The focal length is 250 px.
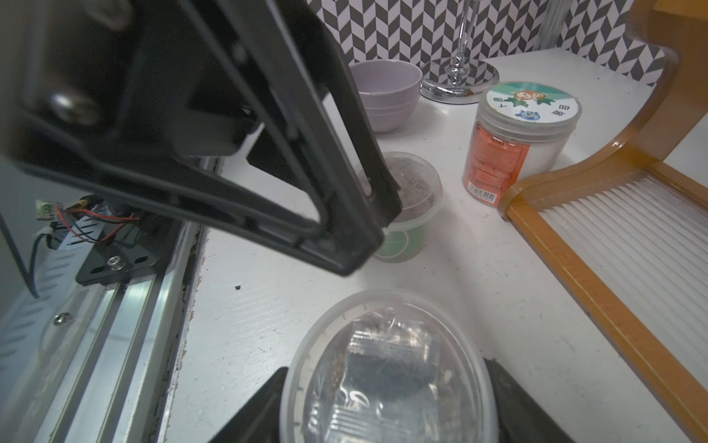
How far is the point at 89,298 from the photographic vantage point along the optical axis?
8.26 inches

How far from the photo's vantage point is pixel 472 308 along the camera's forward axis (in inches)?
7.62

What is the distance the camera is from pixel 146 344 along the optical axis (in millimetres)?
187

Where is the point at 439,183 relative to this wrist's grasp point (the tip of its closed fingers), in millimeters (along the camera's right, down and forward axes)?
(53, -85, 102)

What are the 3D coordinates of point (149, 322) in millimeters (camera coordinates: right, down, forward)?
(-174, 69, 198)

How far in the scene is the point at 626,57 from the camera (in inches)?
18.08

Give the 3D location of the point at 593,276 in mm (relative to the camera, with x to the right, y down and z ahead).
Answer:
(166, 32, 181)

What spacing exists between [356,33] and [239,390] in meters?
0.563

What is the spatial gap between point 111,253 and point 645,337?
422mm

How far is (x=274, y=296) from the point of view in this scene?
0.682 ft

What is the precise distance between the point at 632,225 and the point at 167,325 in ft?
1.378

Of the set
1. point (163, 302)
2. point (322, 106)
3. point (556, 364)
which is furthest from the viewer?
point (163, 302)

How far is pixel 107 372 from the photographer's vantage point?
6.97 inches

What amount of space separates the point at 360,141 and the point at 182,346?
0.649ft

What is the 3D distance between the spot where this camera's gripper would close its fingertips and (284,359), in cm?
11.0

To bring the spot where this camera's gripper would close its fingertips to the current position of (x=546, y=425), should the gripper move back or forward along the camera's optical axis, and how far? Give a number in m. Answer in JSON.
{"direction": "back", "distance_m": 0.034}

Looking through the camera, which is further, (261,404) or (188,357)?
(188,357)

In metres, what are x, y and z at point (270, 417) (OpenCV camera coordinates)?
(-0.031, 0.057, 0.080)

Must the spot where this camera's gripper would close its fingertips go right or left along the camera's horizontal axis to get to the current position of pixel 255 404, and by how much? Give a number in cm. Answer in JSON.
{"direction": "left", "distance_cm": 3.9}

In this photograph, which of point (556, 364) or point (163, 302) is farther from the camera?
point (163, 302)

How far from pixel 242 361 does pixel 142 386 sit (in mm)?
66

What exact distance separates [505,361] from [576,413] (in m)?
0.043

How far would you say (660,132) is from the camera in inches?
8.68

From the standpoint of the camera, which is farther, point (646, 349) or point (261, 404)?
point (646, 349)

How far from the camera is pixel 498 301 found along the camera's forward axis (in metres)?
0.197

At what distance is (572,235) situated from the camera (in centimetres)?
22.7

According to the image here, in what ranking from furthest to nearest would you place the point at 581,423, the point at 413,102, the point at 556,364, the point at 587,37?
the point at 587,37 → the point at 413,102 → the point at 556,364 → the point at 581,423
